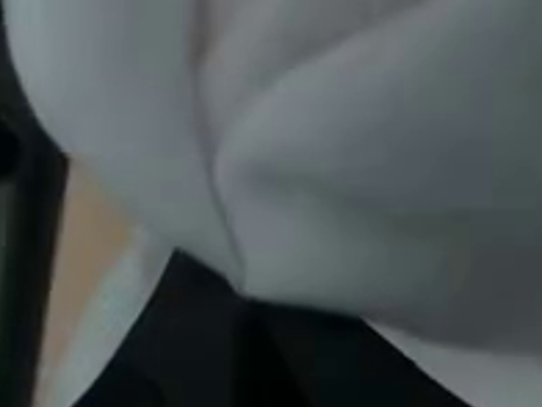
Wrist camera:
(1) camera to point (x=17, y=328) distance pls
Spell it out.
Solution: thirty centimetres
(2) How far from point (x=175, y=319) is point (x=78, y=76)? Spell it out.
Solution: three centimetres
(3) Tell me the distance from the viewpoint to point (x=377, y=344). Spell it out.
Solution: eight centimetres
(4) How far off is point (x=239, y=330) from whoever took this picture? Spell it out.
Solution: eight centimetres
